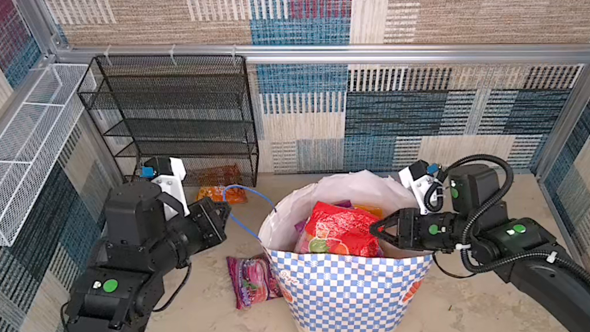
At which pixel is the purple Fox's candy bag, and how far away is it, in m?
(254, 282), 0.982 m
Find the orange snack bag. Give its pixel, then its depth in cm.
(231, 194), 117.0 cm
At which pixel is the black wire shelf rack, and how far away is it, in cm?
(197, 111), 111.7 cm
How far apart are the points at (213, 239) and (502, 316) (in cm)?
68.3
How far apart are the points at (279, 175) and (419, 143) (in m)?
0.41
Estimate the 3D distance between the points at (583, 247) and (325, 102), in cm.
74.5
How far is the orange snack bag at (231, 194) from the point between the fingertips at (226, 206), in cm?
46.8
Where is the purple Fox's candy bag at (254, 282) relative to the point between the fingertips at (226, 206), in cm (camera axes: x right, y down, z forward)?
0.9, 16.2, 27.1
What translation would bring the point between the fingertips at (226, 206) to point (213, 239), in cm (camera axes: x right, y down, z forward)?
0.3, 4.9, -9.9
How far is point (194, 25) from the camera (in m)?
0.93
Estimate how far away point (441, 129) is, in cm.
118.4
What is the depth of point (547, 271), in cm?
53.0
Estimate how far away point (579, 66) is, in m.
1.05
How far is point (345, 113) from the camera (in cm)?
113.7
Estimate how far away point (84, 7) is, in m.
0.90
